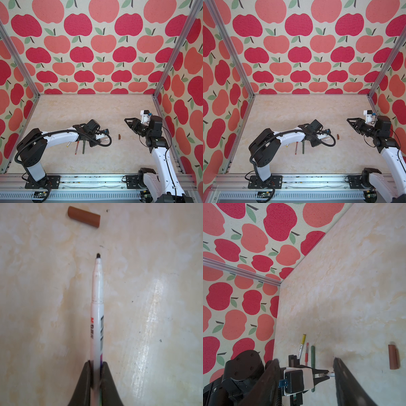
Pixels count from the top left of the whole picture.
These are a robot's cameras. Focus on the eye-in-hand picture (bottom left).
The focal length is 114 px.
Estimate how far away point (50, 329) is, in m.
0.138
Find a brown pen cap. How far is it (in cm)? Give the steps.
Location: (83, 216)
Edge pixels: (67, 211), (99, 221)
Size in pixels = √((99 - 67)² + (221 - 211)²) = 34 px
True size ≈ 4.2 cm
Depth = focal length × true size / size in pixels = 114 × 4.2 / 34 = 14.1 cm
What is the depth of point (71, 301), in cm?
14.0
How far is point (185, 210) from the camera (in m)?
0.147
